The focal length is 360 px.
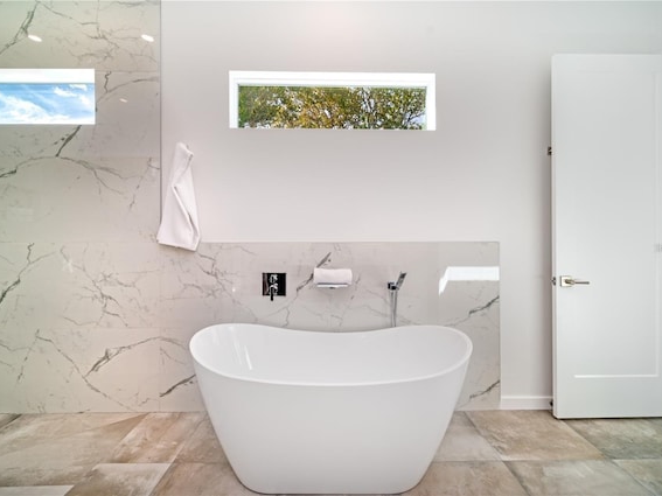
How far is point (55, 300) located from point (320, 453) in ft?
6.28

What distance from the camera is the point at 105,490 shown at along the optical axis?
5.07ft

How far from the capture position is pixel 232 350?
6.85 ft

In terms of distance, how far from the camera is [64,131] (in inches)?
85.8

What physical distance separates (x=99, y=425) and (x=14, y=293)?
0.97m

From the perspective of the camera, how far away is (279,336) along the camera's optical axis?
2.18m

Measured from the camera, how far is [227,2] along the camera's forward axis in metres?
2.23

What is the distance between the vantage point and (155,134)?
88.1 inches

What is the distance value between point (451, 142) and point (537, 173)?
60 centimetres

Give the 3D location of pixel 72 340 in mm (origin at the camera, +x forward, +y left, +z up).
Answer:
(2207, 1616, -577)

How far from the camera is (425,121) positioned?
239 cm

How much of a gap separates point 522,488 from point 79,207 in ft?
9.25

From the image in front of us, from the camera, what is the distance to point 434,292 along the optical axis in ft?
7.58

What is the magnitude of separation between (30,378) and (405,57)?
310 centimetres

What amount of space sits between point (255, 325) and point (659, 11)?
10.7ft

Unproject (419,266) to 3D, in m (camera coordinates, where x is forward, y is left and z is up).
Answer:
(2.31, -0.57, -0.12)

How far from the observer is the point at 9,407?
2180mm

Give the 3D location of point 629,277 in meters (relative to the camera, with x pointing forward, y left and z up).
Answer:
(2.20, -1.81, -0.18)
